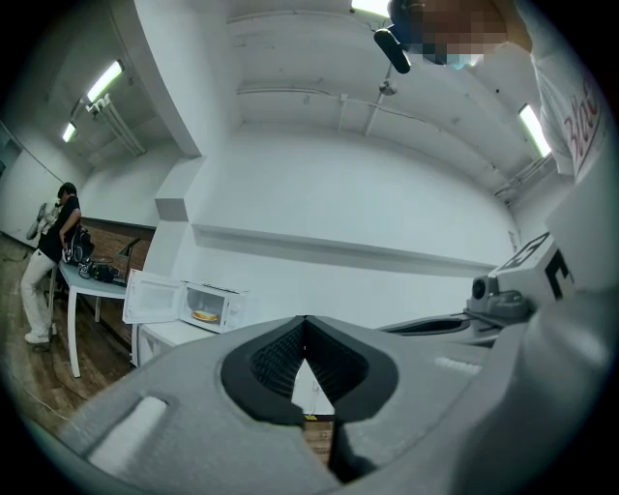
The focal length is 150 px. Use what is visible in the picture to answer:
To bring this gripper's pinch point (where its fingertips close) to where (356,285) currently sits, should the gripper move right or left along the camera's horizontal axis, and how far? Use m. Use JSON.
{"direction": "right", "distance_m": 0.384}

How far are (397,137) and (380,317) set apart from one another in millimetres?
2280

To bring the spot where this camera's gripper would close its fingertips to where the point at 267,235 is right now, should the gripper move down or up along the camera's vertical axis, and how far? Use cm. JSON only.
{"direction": "up", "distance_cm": 13.9}

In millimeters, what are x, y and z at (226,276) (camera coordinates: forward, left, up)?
(1111, 675, -250)

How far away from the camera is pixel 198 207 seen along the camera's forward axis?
113.4 centimetres

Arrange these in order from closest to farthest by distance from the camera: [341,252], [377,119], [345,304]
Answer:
[345,304]
[341,252]
[377,119]

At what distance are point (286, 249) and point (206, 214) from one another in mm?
780

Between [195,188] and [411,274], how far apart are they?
210.7cm

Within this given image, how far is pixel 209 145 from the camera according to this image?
45.89 inches

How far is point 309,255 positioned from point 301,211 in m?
0.37

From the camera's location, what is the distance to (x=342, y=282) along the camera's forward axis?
113.2 cm

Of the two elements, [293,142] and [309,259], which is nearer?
[309,259]

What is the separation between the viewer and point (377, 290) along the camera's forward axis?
1.12 m

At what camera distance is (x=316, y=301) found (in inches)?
42.46

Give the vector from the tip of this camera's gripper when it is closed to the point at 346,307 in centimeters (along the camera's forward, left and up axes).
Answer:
(95.8, -29.3, -43.1)

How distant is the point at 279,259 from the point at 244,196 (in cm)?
63.3

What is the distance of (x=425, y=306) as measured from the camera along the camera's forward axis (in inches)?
42.27

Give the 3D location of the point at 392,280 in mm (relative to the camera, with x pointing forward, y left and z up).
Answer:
(1148, -730, -304)

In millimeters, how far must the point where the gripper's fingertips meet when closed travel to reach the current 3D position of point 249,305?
796

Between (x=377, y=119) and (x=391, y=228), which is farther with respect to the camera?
(x=377, y=119)

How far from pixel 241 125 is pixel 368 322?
9.179 ft

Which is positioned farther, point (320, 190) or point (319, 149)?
point (319, 149)

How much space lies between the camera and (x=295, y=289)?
43.37 inches

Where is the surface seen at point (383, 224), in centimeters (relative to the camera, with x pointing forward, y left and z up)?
(116.4, -64.7, 18.3)

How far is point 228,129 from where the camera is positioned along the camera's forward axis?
1378mm

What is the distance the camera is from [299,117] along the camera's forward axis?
5.135 ft

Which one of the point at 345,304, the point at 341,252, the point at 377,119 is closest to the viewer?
the point at 345,304
